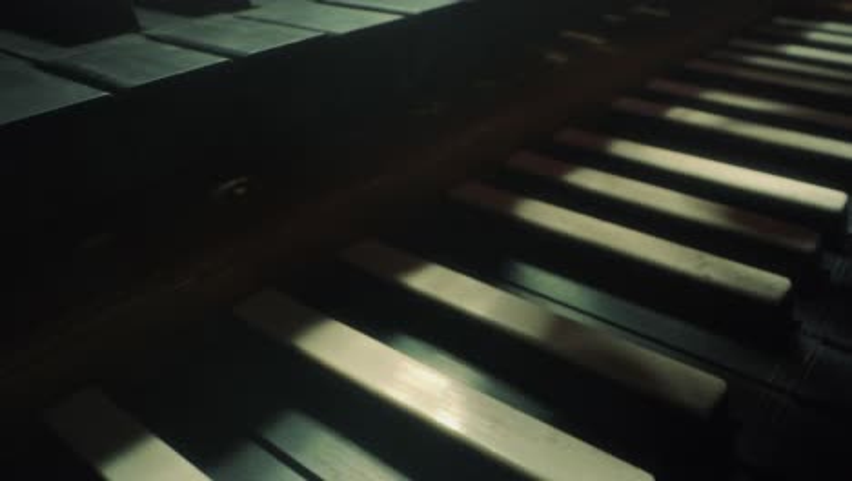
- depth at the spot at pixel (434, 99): 255 mm.
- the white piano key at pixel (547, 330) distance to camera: 196 mm.
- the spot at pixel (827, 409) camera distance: 184 mm.
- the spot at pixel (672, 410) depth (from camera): 179 mm.
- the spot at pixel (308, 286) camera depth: 216 mm.
